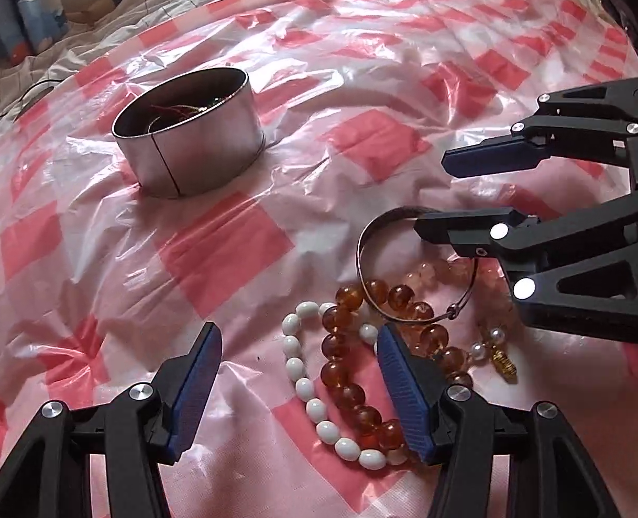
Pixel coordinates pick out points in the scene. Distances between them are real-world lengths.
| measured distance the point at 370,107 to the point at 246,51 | 20 centimeters |
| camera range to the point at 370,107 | 21 centimeters |
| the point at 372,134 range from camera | 19 centimeters |
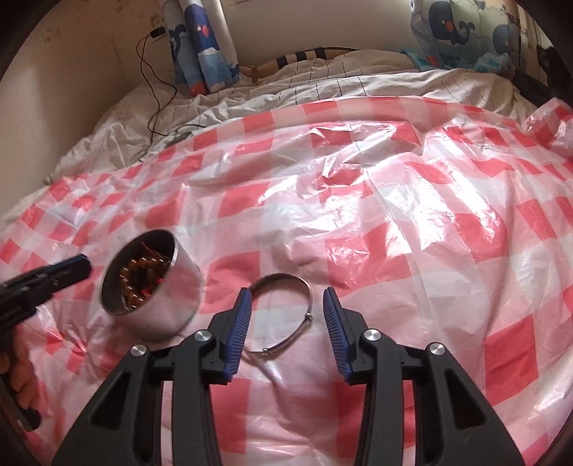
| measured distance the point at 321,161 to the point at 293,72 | 54 centimeters |
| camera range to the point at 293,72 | 56 centimeters |
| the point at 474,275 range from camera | 11 centimeters |
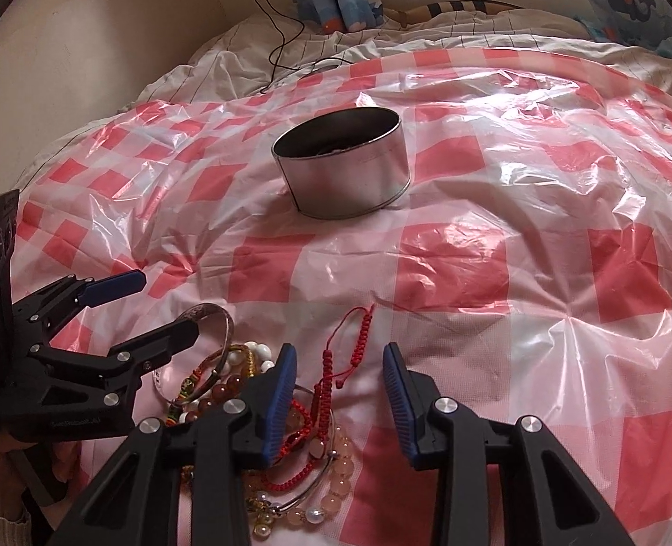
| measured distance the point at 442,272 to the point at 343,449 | 9 centimeters |
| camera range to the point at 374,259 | 15 centimeters |
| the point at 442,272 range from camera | 13 centimeters |
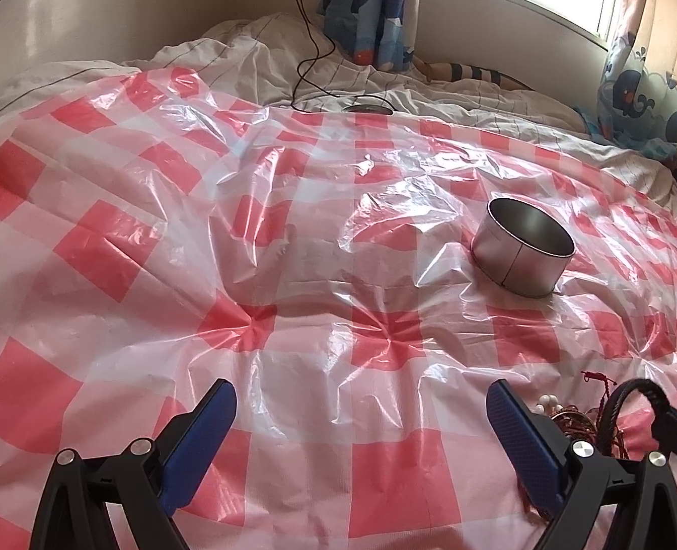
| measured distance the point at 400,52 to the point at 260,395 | 93 centimeters |
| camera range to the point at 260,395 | 17 centimeters |
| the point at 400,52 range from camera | 71 centimeters |
